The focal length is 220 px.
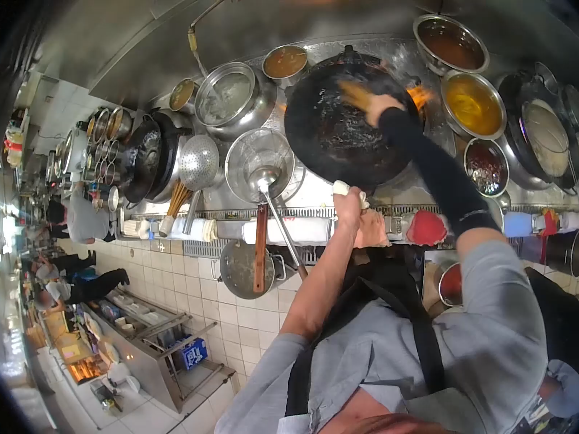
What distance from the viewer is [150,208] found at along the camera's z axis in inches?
46.46

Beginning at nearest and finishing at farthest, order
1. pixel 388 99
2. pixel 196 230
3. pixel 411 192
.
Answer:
pixel 388 99
pixel 411 192
pixel 196 230

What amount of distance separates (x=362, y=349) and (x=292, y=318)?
0.616 ft

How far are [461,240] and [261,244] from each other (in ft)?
2.03

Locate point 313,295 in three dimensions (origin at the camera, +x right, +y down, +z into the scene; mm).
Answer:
(48, 163, 438)

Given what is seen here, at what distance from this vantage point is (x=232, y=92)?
82.0cm

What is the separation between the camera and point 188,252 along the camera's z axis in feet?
6.26

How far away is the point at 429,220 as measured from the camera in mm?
656

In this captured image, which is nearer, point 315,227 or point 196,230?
point 315,227

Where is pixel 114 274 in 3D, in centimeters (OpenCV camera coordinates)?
(-248.0, 80.1, 234.0)

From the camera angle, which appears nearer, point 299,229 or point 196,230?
point 299,229

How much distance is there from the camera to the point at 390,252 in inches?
52.06

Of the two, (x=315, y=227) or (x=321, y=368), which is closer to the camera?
(x=321, y=368)

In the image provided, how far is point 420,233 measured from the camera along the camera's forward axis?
2.154 feet

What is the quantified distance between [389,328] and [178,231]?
3.059 feet

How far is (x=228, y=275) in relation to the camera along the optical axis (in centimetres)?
111.2

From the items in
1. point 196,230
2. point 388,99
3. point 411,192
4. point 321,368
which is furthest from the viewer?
point 196,230

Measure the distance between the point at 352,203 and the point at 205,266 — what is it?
1.61 meters

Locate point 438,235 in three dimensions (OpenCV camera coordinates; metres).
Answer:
(0.517, 0.064, 0.651)

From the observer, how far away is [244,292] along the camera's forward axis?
1.08 metres

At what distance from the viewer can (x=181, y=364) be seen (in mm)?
1426

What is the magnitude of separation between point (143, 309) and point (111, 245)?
1197mm

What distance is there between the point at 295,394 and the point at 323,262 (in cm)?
30.8
